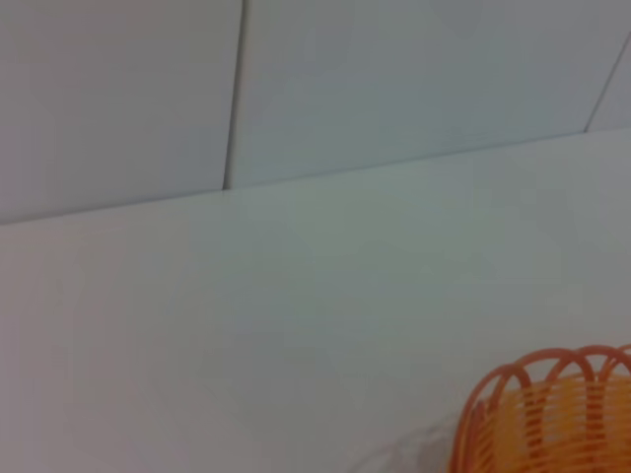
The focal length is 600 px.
Question: what's the gap in depth from pixel (373, 89) to pixel (595, 148)
Use centimetres. Just the number.
Answer: 16.6

Question: Work out how far pixel (42, 257) is from the camera's viewpoint. Use centimetres. Just the number.
Answer: 31.4

Question: Find the distance between pixel (244, 440) and the camera. Use centimetres. Just the number.
Answer: 24.5

Question: What distance separates pixel (373, 89) from pixel (595, 148) in centimetres? Just the number.
Answer: 28.2

Question: How far is pixel (401, 128) from where the picture was taken in centimetres? Just the number.
Answer: 44.9

Question: the camera and pixel (469, 254) more than 20cm apart? Answer yes or no.
Answer: yes

Question: Camera distance of pixel (59, 116) in centimetres? Just the number.
Answer: 30.8

